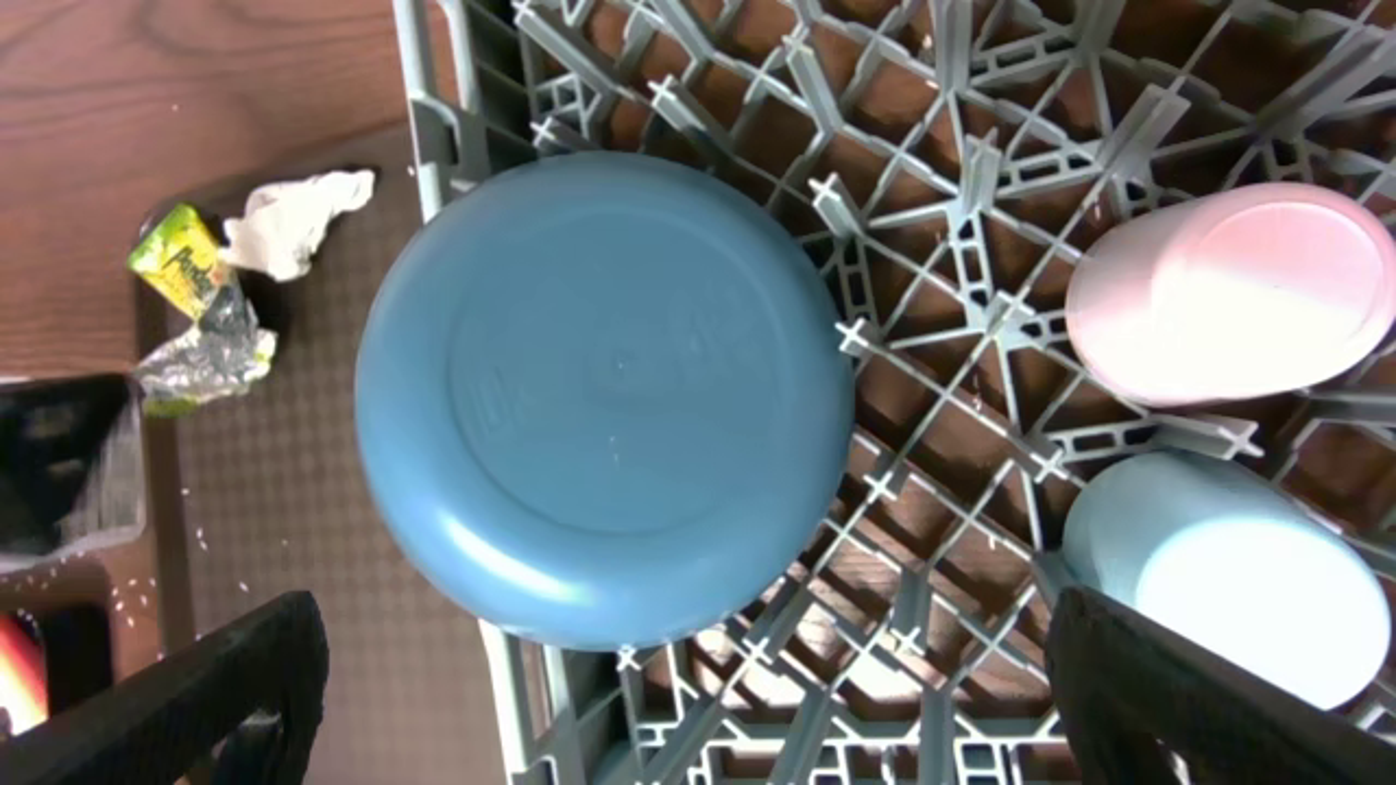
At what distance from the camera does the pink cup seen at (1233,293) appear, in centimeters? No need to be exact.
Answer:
19
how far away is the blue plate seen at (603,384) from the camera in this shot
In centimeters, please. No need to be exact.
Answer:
25
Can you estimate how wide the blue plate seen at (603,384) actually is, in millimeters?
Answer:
181
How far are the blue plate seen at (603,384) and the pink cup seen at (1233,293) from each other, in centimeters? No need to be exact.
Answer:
19
